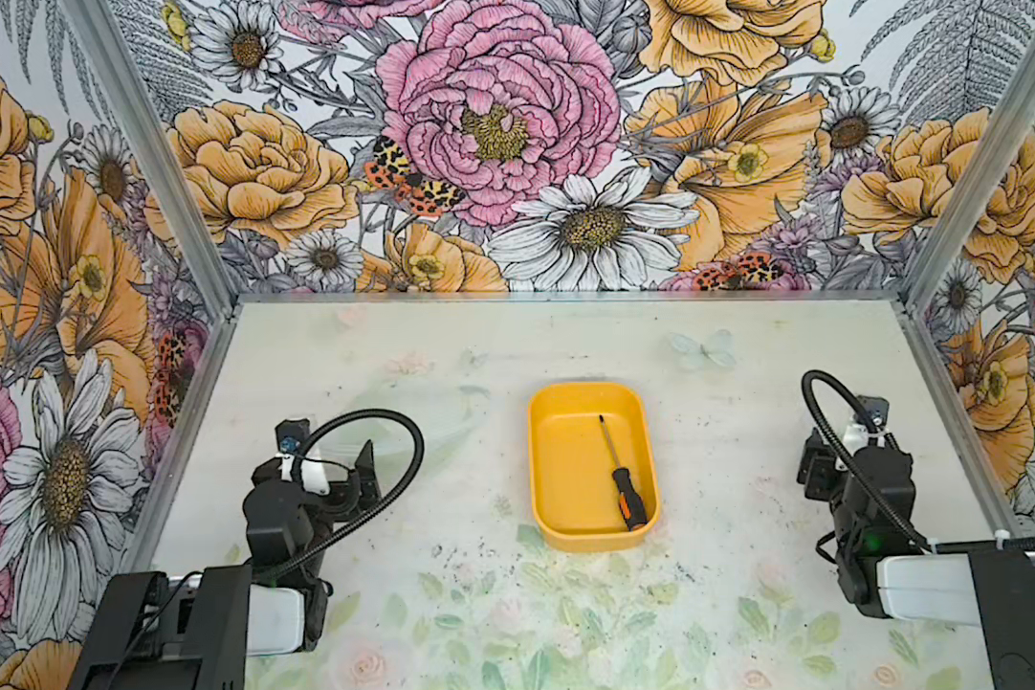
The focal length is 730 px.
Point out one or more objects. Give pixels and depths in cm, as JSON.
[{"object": "orange black screwdriver", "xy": [634, 517], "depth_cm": 94.5}, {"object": "yellow plastic bin", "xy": [574, 498], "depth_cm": 98.4}]
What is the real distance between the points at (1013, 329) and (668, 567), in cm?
60.7
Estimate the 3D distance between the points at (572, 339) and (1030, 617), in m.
0.79
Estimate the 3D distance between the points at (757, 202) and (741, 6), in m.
0.31
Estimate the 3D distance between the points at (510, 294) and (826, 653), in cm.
74.4
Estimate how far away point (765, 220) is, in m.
1.17
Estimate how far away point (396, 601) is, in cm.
90.5
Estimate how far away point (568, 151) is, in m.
1.07
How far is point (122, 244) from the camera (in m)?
0.99
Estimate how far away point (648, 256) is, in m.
1.22
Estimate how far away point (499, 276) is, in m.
1.26
